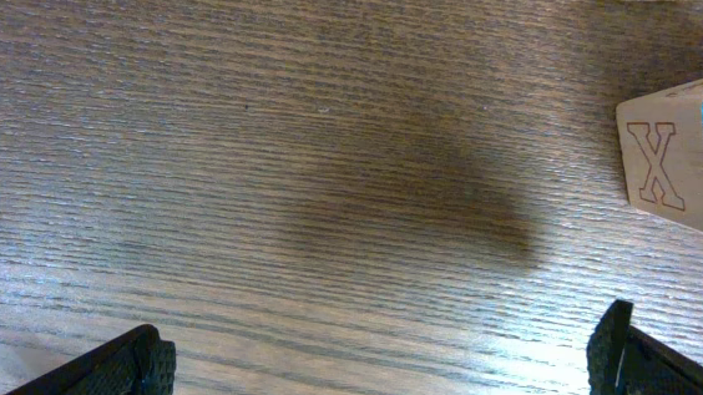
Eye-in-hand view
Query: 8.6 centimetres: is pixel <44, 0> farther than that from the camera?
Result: yes
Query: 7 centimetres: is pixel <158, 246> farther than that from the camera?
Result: yes
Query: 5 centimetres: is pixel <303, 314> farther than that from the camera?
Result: yes
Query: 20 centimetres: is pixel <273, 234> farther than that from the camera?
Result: no
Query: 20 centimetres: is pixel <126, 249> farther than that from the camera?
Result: no
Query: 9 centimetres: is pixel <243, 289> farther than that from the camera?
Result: yes
